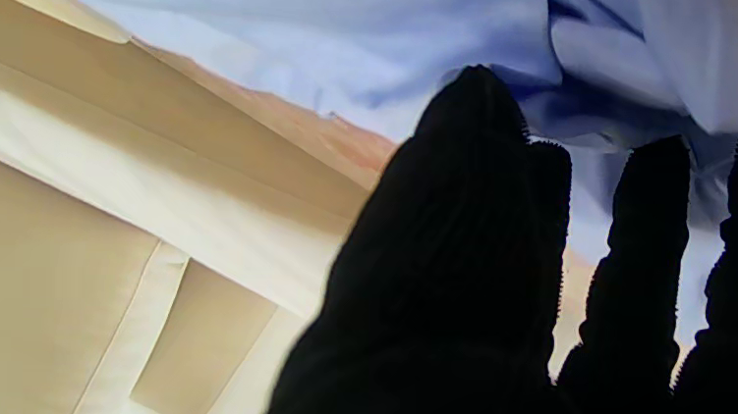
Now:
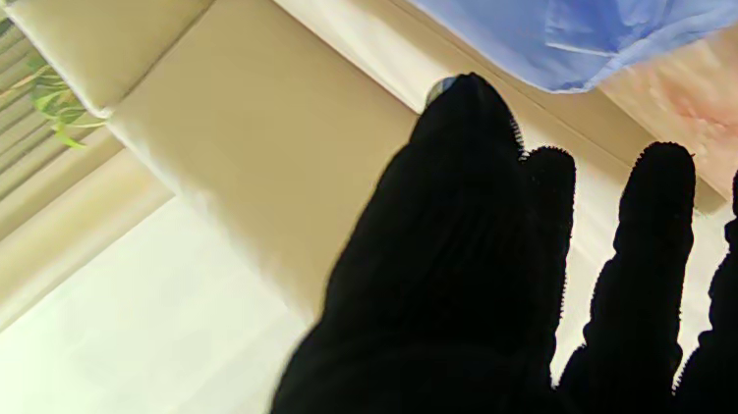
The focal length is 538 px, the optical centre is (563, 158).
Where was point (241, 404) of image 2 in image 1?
out of view
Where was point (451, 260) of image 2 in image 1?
on the gripper
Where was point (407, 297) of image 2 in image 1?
on the gripper
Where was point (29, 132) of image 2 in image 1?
out of view
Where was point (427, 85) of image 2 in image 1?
[83, 161]
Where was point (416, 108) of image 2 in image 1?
[73, 187]
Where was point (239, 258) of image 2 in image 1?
out of view
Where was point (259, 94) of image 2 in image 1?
out of view
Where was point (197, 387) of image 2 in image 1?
out of view
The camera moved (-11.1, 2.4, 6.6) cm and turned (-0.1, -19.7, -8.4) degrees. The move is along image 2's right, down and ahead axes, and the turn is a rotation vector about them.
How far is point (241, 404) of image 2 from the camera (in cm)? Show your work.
Match in image 1: out of view, so can't triangulate
Estimated depth ≈ 47.8 cm
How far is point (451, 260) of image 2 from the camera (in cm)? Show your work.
Match in image 1: it moves with the camera, so can't triangulate
Estimated depth ≈ 6.5 cm
